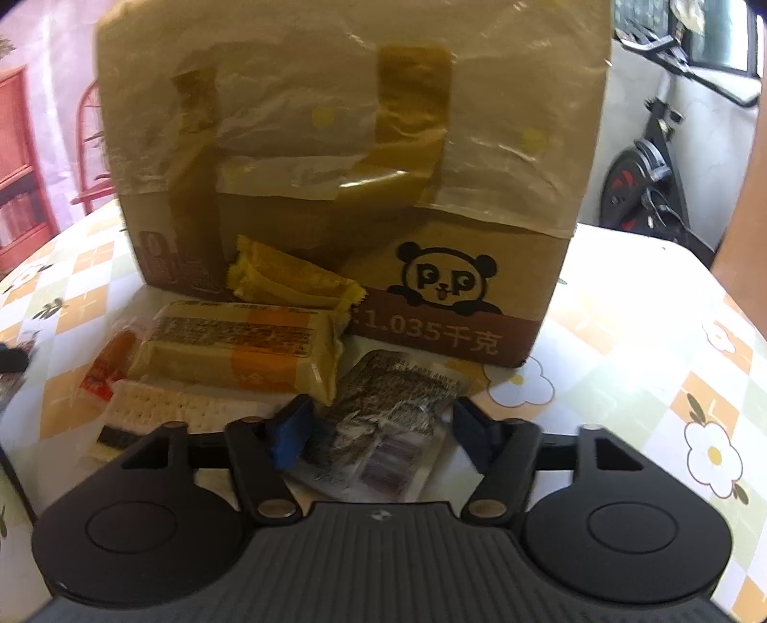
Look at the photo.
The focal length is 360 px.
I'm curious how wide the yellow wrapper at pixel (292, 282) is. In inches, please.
Maybe 1.0 in.
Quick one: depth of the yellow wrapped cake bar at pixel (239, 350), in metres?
I'd estimate 0.168 m.
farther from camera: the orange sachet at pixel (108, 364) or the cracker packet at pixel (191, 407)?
The orange sachet is farther.
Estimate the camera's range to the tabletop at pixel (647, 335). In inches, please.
The tabletop at pixel (647, 335) sits about 8.6 in away.
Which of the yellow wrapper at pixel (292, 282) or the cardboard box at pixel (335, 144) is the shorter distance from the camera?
Closer: the cardboard box
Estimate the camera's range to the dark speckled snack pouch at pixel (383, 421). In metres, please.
Roughly 0.160 m from the viewpoint.
